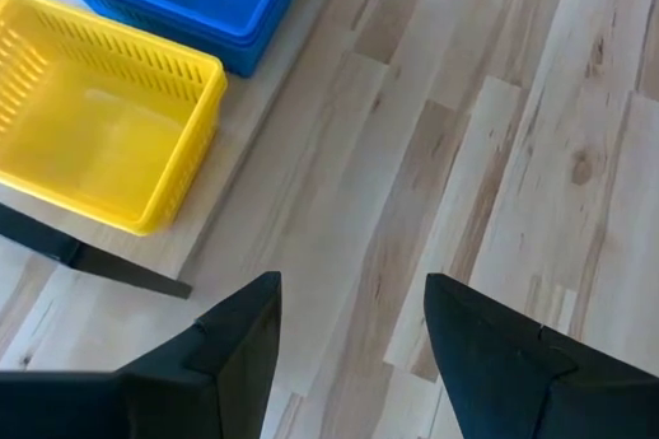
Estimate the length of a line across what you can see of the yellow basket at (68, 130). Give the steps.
True size: about 11.7 cm
Opposite edges: (33, 196), (99, 17)
Apparent size = sqrt((99 - 33)^2 + (196 - 17)^2) = 191 px
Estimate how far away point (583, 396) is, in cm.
5.3
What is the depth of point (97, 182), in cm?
29.7
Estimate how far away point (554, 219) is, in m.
0.360
